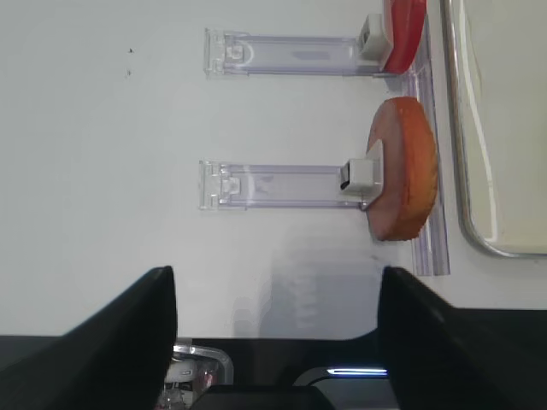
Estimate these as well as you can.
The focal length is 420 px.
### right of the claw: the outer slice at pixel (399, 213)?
yep

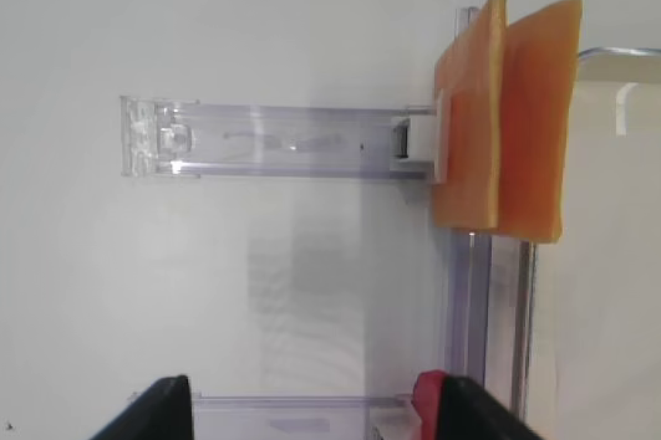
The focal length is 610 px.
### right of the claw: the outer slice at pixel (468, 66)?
yep

